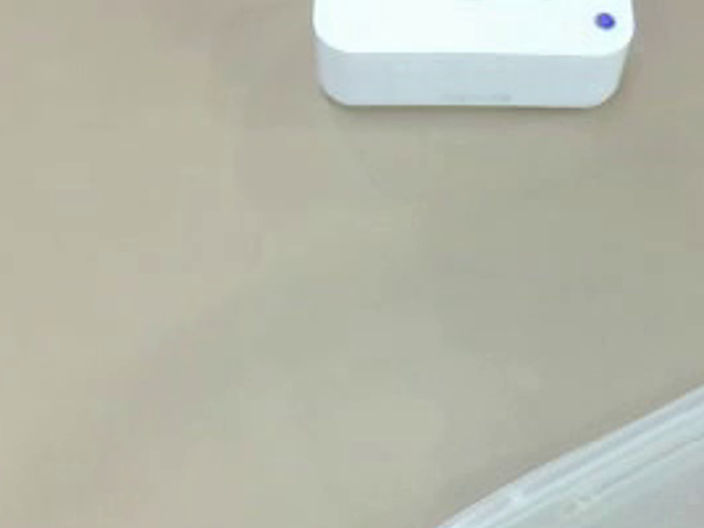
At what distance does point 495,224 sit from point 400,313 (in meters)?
0.057

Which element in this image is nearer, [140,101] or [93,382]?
[93,382]

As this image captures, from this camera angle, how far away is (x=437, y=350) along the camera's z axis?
1.277 ft

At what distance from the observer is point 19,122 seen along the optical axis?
1.458 ft

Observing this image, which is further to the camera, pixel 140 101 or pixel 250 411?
pixel 140 101

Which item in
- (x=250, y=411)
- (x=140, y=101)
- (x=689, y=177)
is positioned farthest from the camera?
(x=140, y=101)

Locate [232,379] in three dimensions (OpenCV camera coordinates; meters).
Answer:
(-0.050, 0.047, 0.391)

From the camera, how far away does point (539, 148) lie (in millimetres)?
420

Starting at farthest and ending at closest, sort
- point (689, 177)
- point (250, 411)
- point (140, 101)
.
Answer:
point (140, 101)
point (689, 177)
point (250, 411)

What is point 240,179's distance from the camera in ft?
1.391

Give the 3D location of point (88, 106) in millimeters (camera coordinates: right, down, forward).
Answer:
(-127, -77, 444)

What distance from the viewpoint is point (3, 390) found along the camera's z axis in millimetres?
396

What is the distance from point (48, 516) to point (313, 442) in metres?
0.116

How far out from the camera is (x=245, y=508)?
0.371 m

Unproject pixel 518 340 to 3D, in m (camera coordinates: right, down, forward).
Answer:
(0.068, 0.031, 0.389)

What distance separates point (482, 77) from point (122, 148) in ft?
0.544

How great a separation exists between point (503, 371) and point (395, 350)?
4.5 cm

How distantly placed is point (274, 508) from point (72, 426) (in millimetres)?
94

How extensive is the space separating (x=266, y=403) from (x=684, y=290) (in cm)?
18.3

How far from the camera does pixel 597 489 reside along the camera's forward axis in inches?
10.81

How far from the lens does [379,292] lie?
0.400m

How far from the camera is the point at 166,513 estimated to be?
0.372m

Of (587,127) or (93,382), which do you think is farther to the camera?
(587,127)
